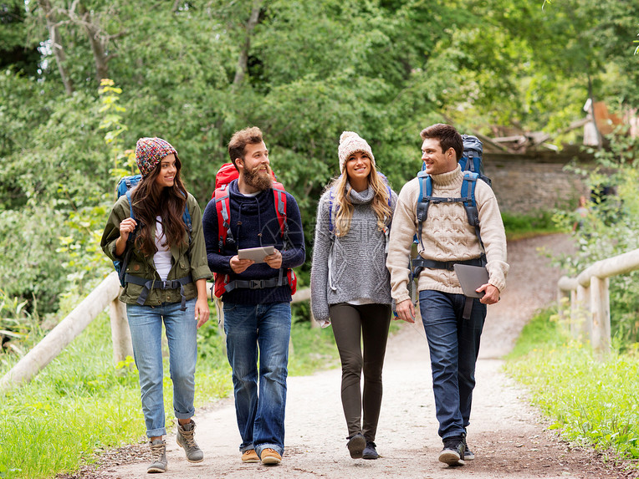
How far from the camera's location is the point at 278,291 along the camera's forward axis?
8540mm

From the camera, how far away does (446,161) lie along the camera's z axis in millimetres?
8599

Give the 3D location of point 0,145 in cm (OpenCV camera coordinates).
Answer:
(-563, -167, 2640)

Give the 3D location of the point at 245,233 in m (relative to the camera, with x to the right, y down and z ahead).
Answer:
(-0.43, -0.03, 8.60)

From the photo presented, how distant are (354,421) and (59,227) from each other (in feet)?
45.3

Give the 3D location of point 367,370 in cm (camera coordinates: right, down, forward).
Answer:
(28, 76, 867)

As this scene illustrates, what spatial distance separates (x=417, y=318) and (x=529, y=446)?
26.9 m

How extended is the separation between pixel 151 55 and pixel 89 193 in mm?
2881

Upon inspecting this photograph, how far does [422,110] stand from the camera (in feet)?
101

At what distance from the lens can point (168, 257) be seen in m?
8.48

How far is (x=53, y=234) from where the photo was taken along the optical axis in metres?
21.4

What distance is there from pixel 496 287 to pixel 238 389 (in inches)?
65.3

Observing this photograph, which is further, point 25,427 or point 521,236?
point 521,236

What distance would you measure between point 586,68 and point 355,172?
3404cm

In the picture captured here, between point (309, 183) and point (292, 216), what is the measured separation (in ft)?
55.3

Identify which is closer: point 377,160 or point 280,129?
point 280,129

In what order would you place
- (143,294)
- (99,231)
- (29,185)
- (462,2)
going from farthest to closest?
(462,2) > (29,185) > (99,231) > (143,294)

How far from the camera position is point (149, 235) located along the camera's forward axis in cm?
828

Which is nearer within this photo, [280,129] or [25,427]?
[25,427]

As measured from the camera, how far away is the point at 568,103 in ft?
166

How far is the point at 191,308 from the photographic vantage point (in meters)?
8.57

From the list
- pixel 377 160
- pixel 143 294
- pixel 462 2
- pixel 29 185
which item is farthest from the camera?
pixel 462 2

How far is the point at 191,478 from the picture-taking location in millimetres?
7690
